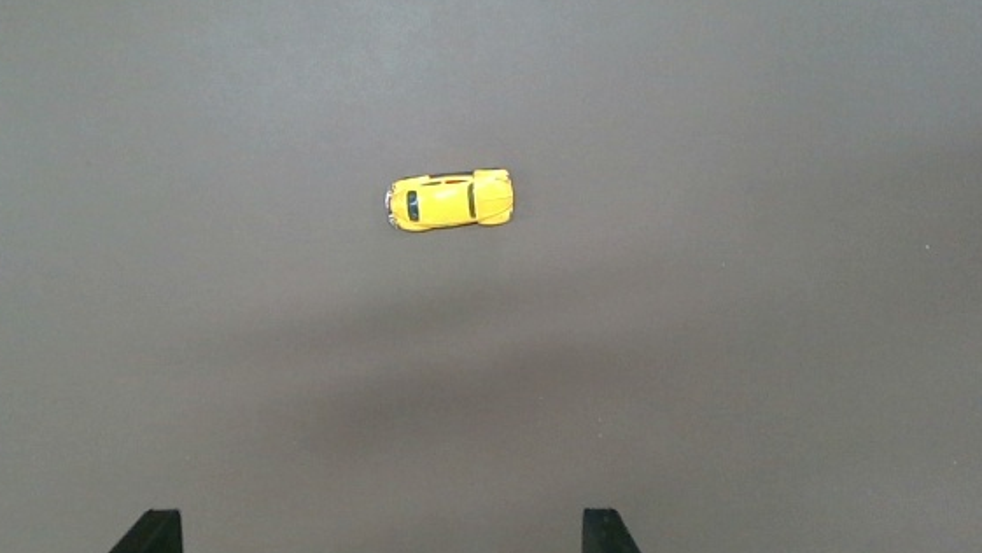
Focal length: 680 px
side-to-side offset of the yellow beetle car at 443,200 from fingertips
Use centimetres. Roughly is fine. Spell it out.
right: two centimetres
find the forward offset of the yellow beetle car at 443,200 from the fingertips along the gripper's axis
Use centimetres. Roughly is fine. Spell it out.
forty-two centimetres
